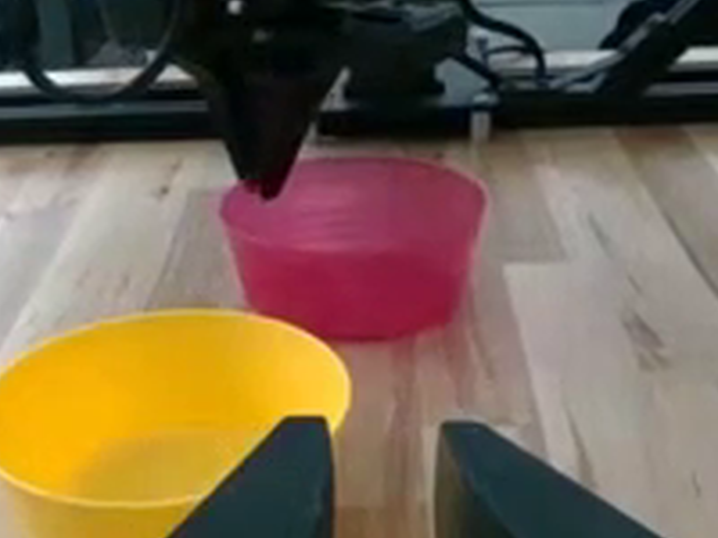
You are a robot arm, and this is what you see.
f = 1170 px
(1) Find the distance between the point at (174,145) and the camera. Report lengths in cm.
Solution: About 74.2 cm
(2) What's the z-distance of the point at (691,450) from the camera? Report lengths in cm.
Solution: About 41.1 cm
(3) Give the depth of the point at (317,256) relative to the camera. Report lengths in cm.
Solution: About 46.9 cm
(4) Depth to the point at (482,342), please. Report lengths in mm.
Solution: About 488 mm
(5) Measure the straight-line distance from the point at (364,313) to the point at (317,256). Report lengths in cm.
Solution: About 3.3 cm
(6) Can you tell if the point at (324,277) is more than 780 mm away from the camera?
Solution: No
